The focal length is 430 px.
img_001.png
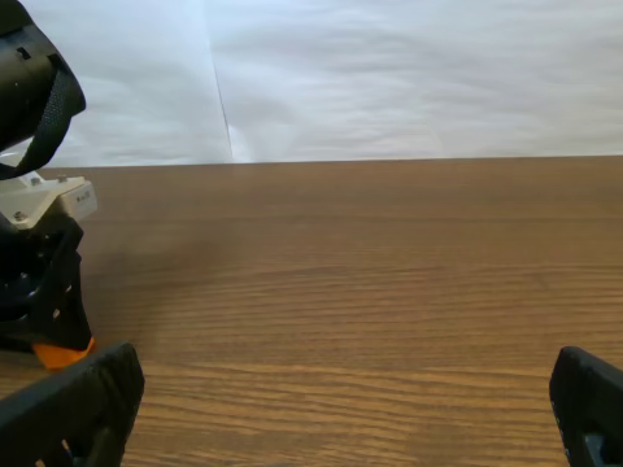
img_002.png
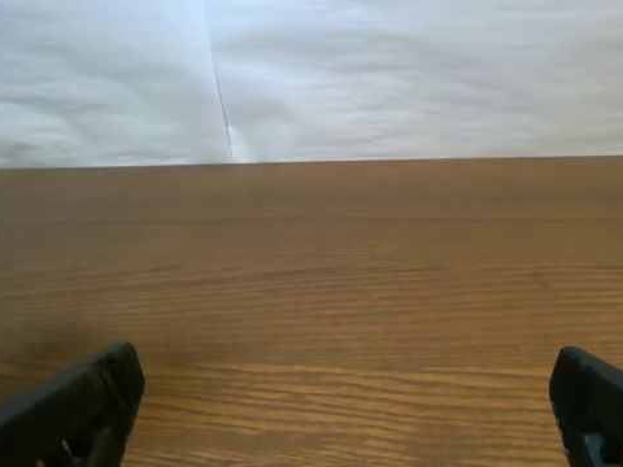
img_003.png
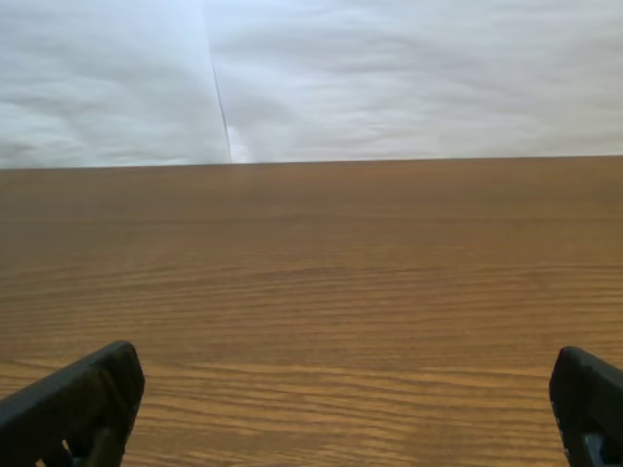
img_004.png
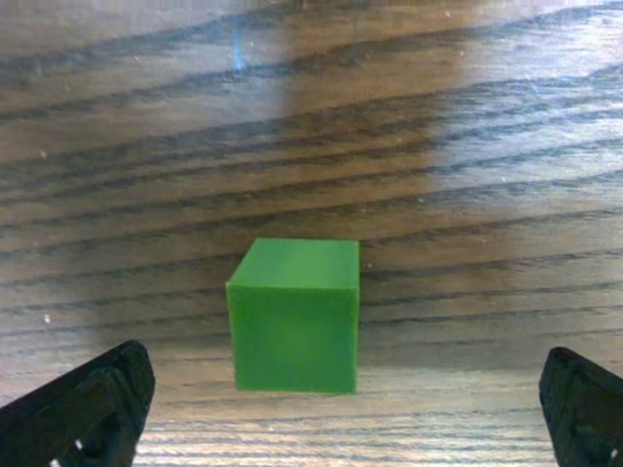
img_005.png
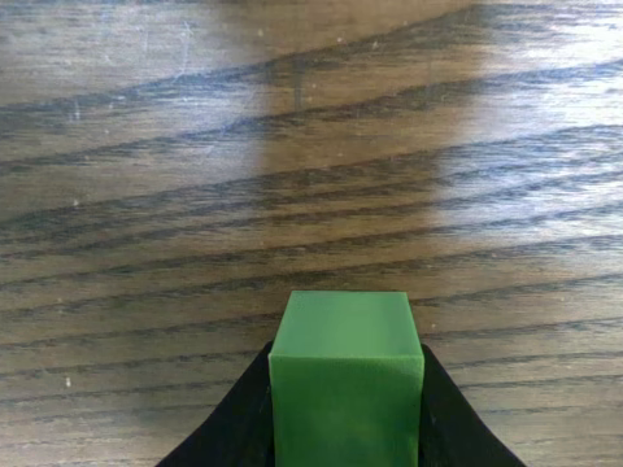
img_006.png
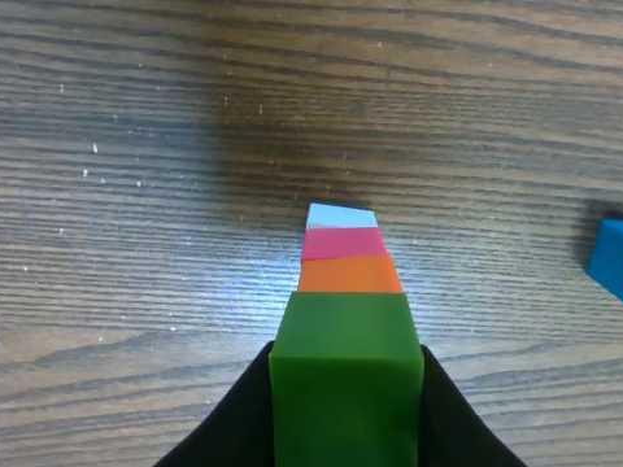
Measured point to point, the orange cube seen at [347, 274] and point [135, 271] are 11.6 cm apart.
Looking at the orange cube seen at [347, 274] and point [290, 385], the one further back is the orange cube seen at [347, 274].
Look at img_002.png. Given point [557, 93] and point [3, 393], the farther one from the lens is point [557, 93].
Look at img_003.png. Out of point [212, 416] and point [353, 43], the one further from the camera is point [353, 43].
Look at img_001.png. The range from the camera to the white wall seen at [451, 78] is 54.5 cm.
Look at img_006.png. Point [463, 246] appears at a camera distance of 17.5 cm.
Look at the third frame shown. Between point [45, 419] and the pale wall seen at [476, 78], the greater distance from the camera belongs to the pale wall seen at [476, 78].
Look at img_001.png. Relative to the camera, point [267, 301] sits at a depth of 38.4 cm.
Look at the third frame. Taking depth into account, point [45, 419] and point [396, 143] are 58.2 cm apart.
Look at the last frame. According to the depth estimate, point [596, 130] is 15.8 cm from the camera.
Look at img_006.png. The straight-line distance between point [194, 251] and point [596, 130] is 16.9 cm.
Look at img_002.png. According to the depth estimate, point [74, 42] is 60.1 cm from the camera.
